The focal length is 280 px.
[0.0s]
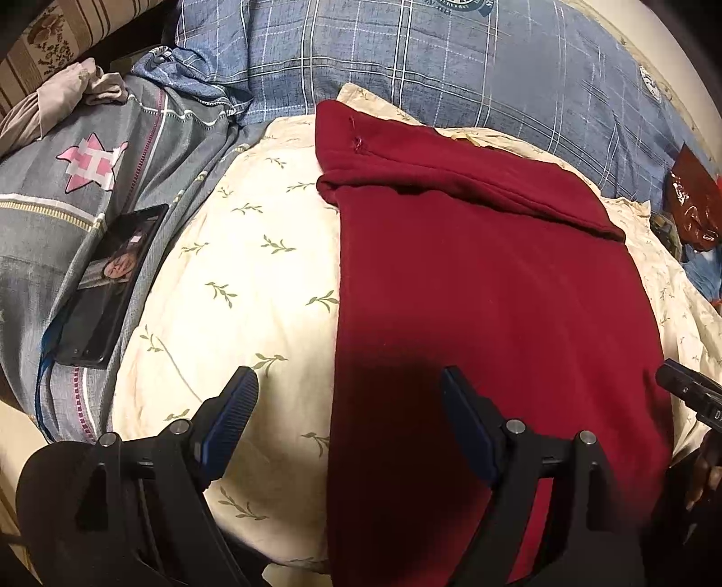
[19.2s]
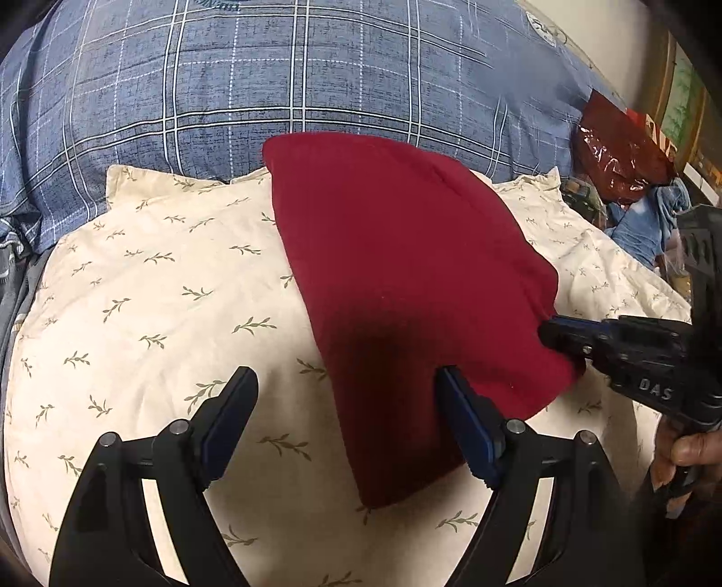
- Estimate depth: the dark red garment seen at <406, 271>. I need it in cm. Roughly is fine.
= 15
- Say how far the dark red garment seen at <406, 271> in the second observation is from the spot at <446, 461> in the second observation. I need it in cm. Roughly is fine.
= 10
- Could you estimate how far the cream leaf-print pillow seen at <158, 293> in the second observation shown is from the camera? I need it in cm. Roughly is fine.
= 16
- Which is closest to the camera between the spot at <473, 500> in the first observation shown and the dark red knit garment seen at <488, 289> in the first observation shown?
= spot at <473, 500> in the first observation shown
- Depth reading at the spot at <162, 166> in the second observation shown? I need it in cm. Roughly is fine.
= 24
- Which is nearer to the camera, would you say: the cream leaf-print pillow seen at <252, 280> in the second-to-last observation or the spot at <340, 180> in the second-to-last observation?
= cream leaf-print pillow seen at <252, 280> in the second-to-last observation
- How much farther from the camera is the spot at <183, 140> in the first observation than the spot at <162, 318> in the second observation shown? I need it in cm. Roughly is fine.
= 12
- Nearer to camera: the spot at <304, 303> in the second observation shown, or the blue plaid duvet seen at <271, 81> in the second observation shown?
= spot at <304, 303> in the second observation shown
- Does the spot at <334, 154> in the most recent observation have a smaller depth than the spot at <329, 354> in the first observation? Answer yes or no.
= No
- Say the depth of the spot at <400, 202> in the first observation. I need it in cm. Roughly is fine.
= 19
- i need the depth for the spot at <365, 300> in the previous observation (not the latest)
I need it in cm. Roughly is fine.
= 14
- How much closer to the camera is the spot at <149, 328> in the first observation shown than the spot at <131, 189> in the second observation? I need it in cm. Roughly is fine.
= 9
